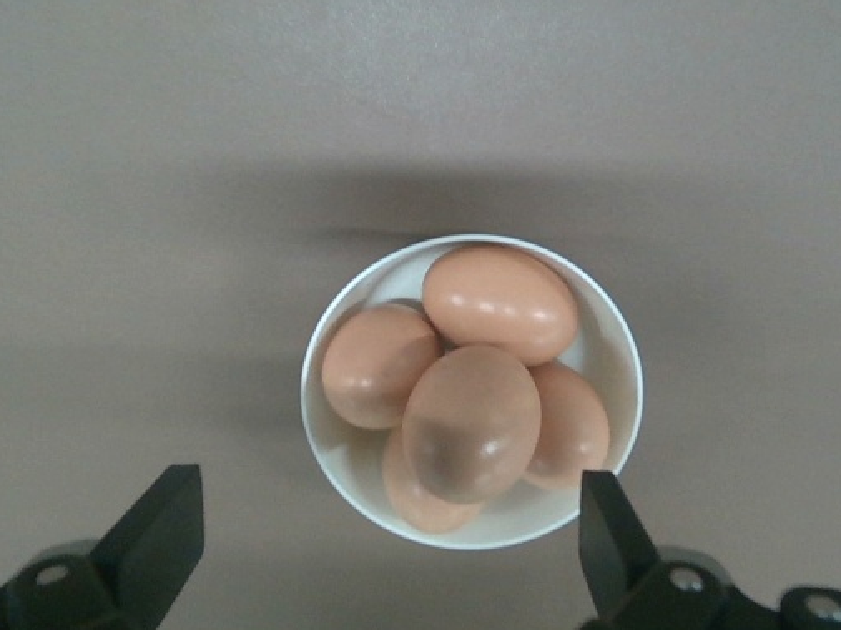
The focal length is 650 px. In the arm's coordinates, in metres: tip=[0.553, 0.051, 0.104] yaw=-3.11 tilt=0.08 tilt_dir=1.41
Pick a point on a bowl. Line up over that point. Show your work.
Bowl: at (609, 348)
Going straight down, the gripper lands at: (405, 424)
Gap right in the image ≈ 0.073 m
Gap up in the image ≈ 0.009 m
Image right, in the arm's axes = (cos(yaw), sin(yaw)) = (cos(-3.11), sin(-3.11)) = (-1.000, -0.032)
Image up, in the arm's axes = (-sin(yaw), cos(yaw)) = (0.032, -1.000)
Move = gap right × image right + gap up × image up = 0.073 × (-1.000, -0.032) + 0.009 × (0.032, -1.000) = (-0.073, -0.011) m
New position = tip + move = (0.553, 0.051) + (-0.073, -0.011) = (0.480, 0.040) m
Length of the move = √((-0.073)² + (-0.011)²) = 0.074 m
Lined up before moving (within 0.02 m)? 0.074 ≥ 0.02, so no
